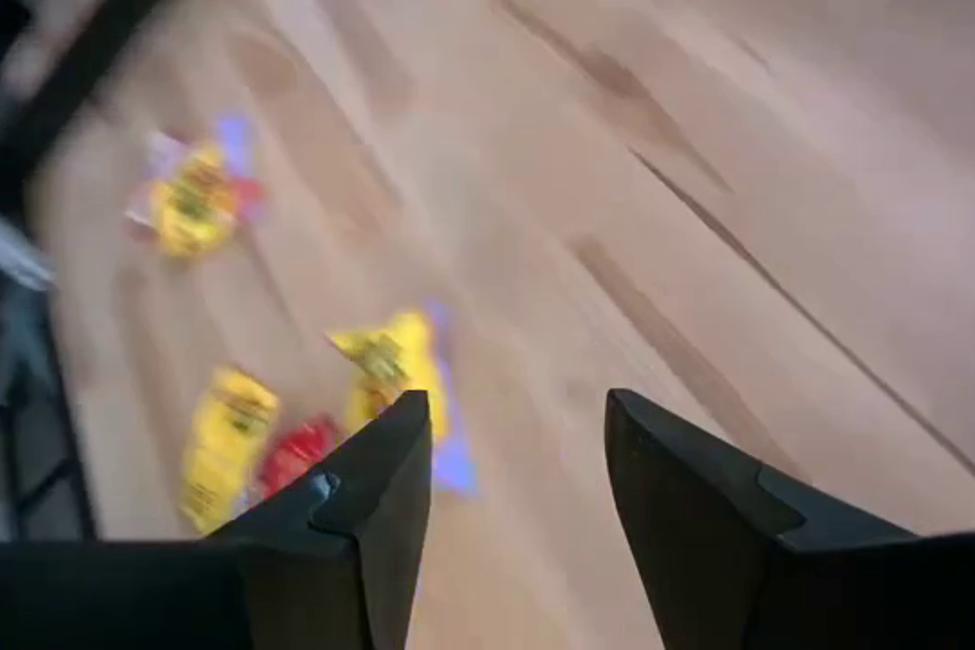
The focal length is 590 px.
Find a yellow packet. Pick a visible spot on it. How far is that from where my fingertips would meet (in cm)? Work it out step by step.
Where the fingertips would meet: at (534, 422), depth: about 10.9 cm
Yellow packet: at (237, 412), depth: about 29.4 cm
Ahead = object depth - fingertip depth = 29.4 - 10.9 = 18.5 cm
Right of the fingertips: about -13.1 cm
Down from the fingertips: about 2.7 cm
Straight-line distance = sqrt(ahead^2 + right^2 + down^2) = sqrt(18.5^2 + (-13.1)^2 + 2.7^2) = 22.8 cm
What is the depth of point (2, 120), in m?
0.512
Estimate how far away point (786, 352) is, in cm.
19.0
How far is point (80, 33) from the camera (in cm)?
48.5
